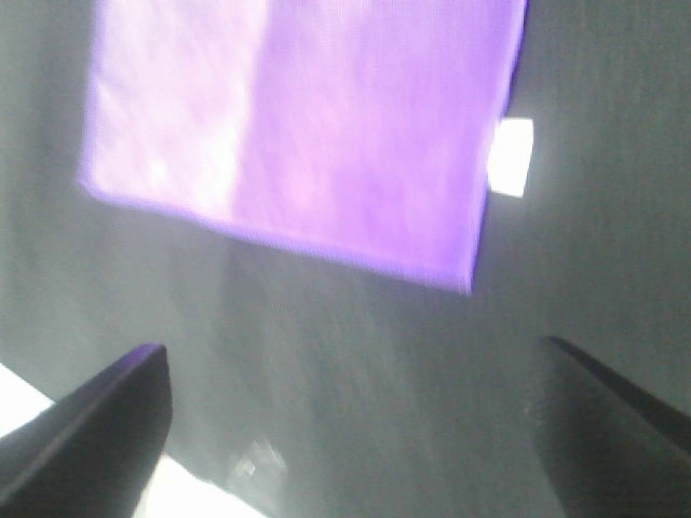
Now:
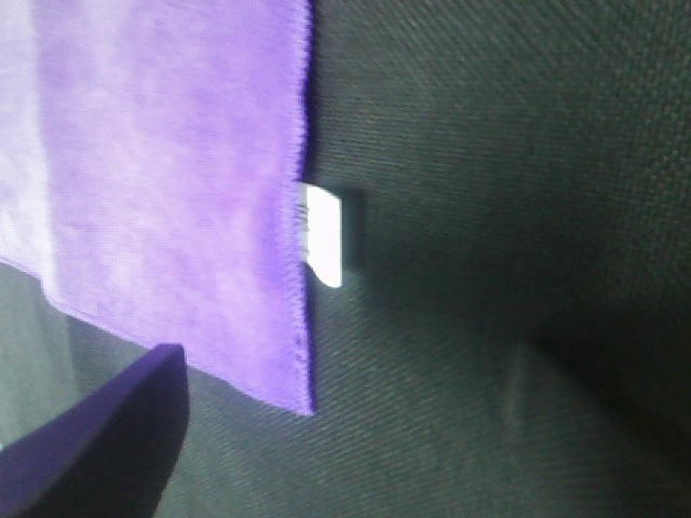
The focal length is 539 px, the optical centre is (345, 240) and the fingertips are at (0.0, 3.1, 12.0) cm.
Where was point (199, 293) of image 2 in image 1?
[383, 207]
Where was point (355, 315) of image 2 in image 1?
[524, 215]
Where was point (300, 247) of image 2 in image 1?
[489, 170]
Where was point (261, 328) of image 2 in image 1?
[442, 229]
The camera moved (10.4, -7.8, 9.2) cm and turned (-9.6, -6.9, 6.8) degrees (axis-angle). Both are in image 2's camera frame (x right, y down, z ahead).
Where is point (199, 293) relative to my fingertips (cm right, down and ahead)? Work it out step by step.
Same point in image 1: (383, 207)
Lens distortion: small
Corrected for the turn = (383, 207) rotated by (9.6, 6.9, -6.8) degrees = (441, 105)
Disparity in x = 441 − 199 = 242 px
Pixels from centre = 441 − 345 = 96 px
Depth = (focal length × move right − pixels from centre × move ahead) / disparity = (539 × 10.4 − 96 × 9.2) / 242 = (5605.6 − 883.2) / 242 = 4722.4 / 242 = 19.5 cm
Right of the camera = (x − centre x) × depth / focal length = (199 − 345) × 19.5 / 539 = -5.3 cm
Down from the camera = (y − centre y) × depth / focal length = (293 − 240) × 19.5 / 539 = 1.9 cm
From the fingertips = (right, down, depth) − fingertips = (-5.3, 1.9, 19.5) − (0.0, 3.1, 12.0) = (-5.3, -1.2, 7.5) cm
Between the fingers? no
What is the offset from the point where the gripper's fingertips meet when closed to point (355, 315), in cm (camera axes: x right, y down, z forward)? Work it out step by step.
Same point in image 1: (524, 215)
Lens distortion: small
Corrected for the turn = (524, 215) rotated by (9.6, 6.9, -6.8) degrees = (595, 92)
Disparity in x = 595 − 355 = 240 px
Pixels from centre = 595 − 345 = 250 px
Depth = (focal length × move right − pixels from centre × move ahead) / disparity = (539 × 10.4 − 250 × 9.2) / 240 = (5605.6 − 2300) / 240 = 3305.6 / 240 = 13.8 cm
Right of the camera = (x − centre x) × depth / focal length = (355 − 345) × 13.8 / 539 = 0.3 cm
Down from the camera = (y − centre y) × depth / focal length = (315 − 240) × 13.8 / 539 = 1.9 cm
From the fingertips = (right, down, depth) − fingertips = (0.3, 1.9, 13.8) − (0.0, 3.1, 12.0) = (0.3, -1.2, 1.8) cm
Between the fingers? no
